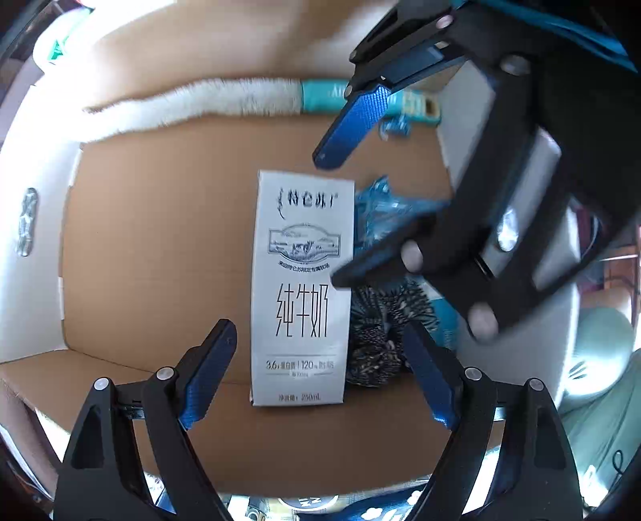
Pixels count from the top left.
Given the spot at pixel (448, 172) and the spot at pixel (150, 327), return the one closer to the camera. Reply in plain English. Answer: The nearer one is the spot at pixel (150, 327).
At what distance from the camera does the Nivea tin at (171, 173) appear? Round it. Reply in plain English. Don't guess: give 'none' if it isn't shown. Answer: none
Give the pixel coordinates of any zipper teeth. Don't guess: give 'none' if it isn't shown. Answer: none
